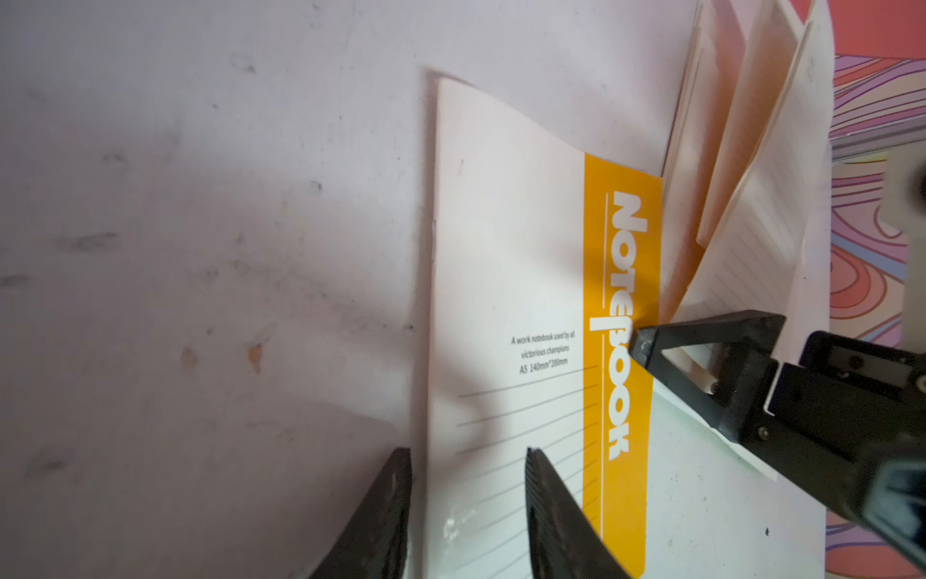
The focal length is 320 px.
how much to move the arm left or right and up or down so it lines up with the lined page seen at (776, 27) 20.6cm right / 13.4cm up
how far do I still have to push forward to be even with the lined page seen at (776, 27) about 19.9cm
